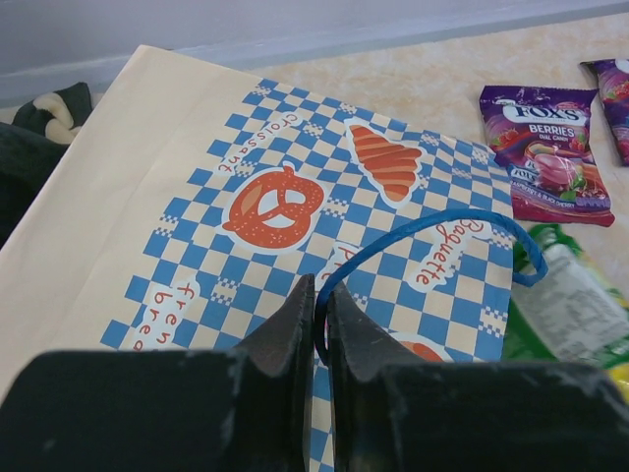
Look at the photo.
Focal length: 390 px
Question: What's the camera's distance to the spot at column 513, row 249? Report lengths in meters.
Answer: about 0.19 m

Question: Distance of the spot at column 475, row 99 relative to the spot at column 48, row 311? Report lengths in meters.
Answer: about 0.48 m

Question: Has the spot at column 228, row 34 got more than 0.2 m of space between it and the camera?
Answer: yes

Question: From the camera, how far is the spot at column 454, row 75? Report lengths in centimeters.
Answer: about 49 cm

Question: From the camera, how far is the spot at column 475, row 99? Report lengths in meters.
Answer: about 0.47 m

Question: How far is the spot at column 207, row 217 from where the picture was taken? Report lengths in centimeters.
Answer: about 20 cm

